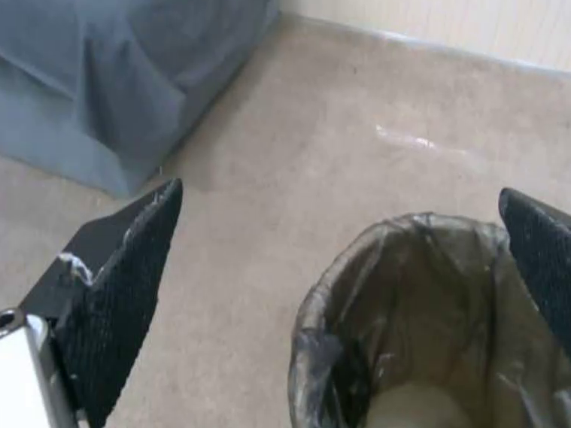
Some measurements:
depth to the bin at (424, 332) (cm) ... 37.4
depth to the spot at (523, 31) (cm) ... 98.6
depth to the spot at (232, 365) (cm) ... 51.7
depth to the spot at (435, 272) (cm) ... 32.9
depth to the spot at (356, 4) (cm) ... 110.8
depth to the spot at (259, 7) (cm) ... 93.2
